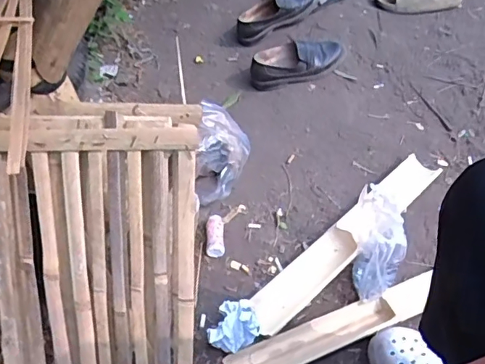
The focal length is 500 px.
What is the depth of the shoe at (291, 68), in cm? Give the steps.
Opposite edges: (250, 72), (344, 50)
True span parallel to the image plane ≈ 26.9 cm
Apparent span = √((344 − 250)² + (72 − 50)²) = 97 px
Distance from the camera = focal length × true span ÷ apparent span = 500 × 26.9 ÷ 97 = 138.7 cm
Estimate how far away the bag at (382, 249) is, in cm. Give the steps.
Opposite edges: (373, 183), (365, 301)
True span parallel to the image plane ≈ 22.3 cm
Apparent span = √((373 − 365)² + (301 − 183)²) = 118 px
Distance from the camera = focal length × true span ÷ apparent span = 500 × 22.3 ÷ 118 = 94.5 cm
